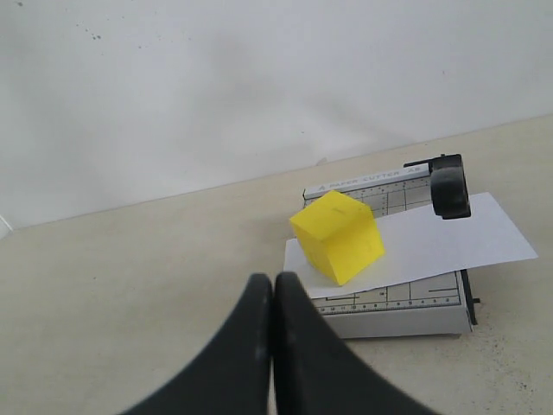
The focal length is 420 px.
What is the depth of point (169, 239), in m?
0.722
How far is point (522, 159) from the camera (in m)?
0.533
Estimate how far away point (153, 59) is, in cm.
69.4
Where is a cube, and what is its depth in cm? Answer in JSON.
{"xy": [339, 236], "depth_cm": 39.3}
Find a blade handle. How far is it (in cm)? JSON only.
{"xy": [449, 185], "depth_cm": 23.3}
